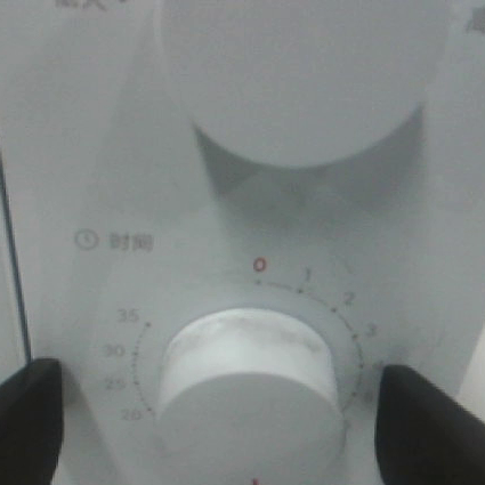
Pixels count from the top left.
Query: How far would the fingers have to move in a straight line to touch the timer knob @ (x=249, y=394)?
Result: 1.9 cm
